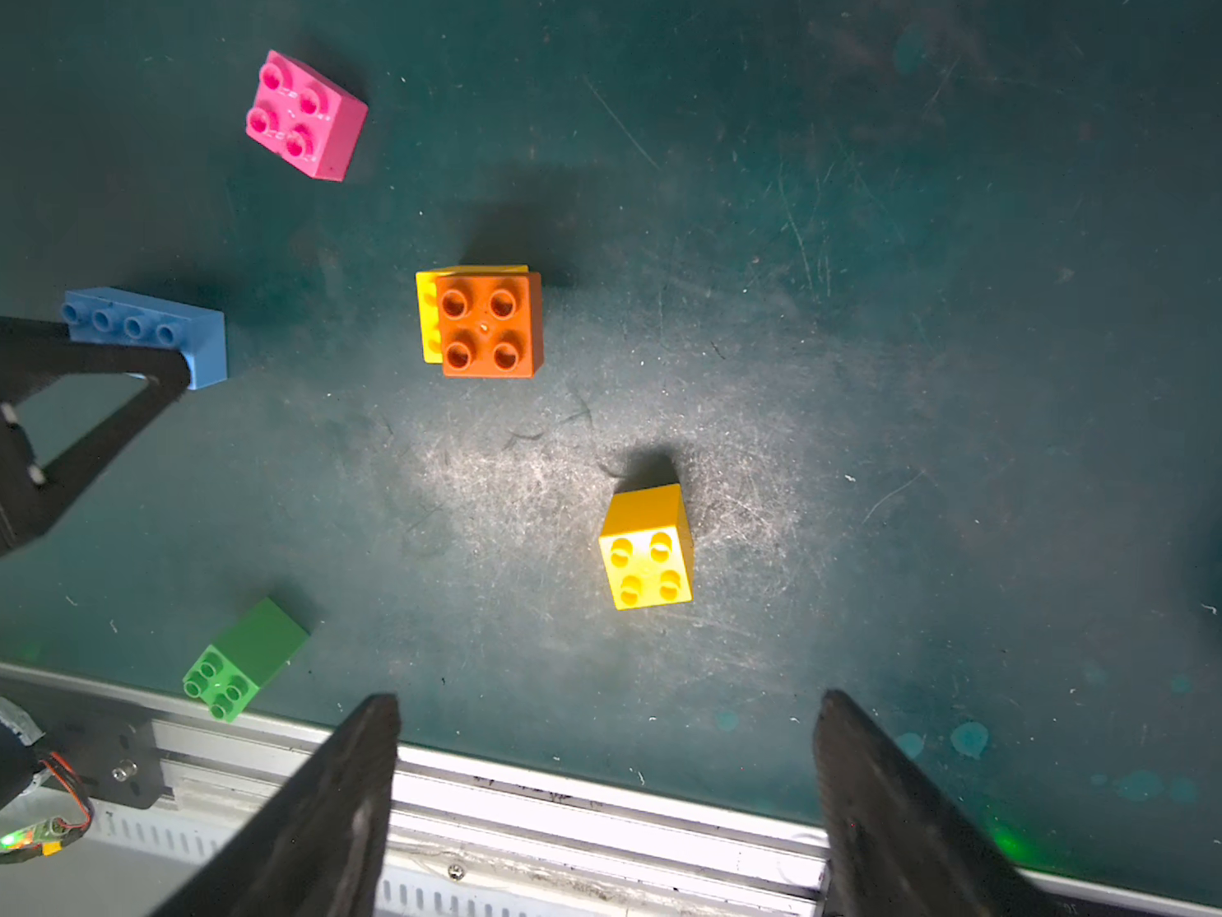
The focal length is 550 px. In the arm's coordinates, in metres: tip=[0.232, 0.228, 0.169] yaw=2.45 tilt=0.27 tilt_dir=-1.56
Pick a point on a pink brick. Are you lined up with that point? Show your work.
Pink brick: pixel (306, 115)
Spot straight below the gripper: (656, 438)
Error right in the image ≈ -0.137 m
Error up in the image ≈ 0.122 m
Image right, in the arm's axes = (cos(yaw), sin(yaw)) = (cos(2.45), sin(2.45)) = (-0.770, 0.638)
Image up, in the arm's axes = (-sin(yaw), cos(yaw)) = (-0.638, -0.770)
Move = error right · image right + error up · image up = -0.137 · (-0.770, 0.638) + 0.122 · (-0.638, -0.770) = (0.028, -0.181) m
Goal = tip + move = (0.232, 0.228) + (0.028, -0.181) = (0.260, 0.047) m
Distance to move = √(0.028² + (-0.181)²) = 0.183 m
Lined up (within 0.02 m)? 0.183 ≥ 0.02, so no
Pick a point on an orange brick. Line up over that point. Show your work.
Orange brick: pixel (490, 324)
Spot straight below the gripper: (656, 438)
Error right in the image ≈ -0.054 m
Error up in the image ≈ 0.053 m
Image right, in the arm's axes = (cos(yaw), sin(yaw)) = (cos(2.45), sin(2.45)) = (-0.770, 0.638)
Image up, in the arm's axes = (-sin(yaw), cos(yaw)) = (-0.638, -0.770)
Move = error right · image right + error up · image up = -0.054 · (-0.770, 0.638) + 0.053 · (-0.638, -0.770) = (0.008, -0.075) m
Goal = tip + move = (0.232, 0.228) + (0.008, -0.075) = (0.240, 0.153) m
Distance to move = √(0.008² + (-0.075)²) = 0.075 m
Lined up already (within 0.02 m)? 0.075 ≥ 0.02, so no
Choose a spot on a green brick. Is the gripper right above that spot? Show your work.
Green brick: pixel (243, 659)
Spot straight below the gripper: (656, 438)
Error right in the image ≈ -0.202 m
Error up in the image ≈ -0.112 m
Image right, in the arm's axes = (cos(yaw), sin(yaw)) = (cos(2.45), sin(2.45)) = (-0.770, 0.638)
Image up, in the arm's axes = (-sin(yaw), cos(yaw)) = (-0.638, -0.770)
Move = error right · image right + error up · image up = -0.202 · (-0.770, 0.638) + (-0.112) · (-0.638, -0.770) = (0.227, -0.043) m
Goal = tip + move = (0.232, 0.228) + (0.227, -0.043) = (0.459, 0.185) m
Distance to move = √(0.227² + (-0.043)²) = 0.231 m
Lined up (within 0.02 m)? 0.231 ≥ 0.02, so no
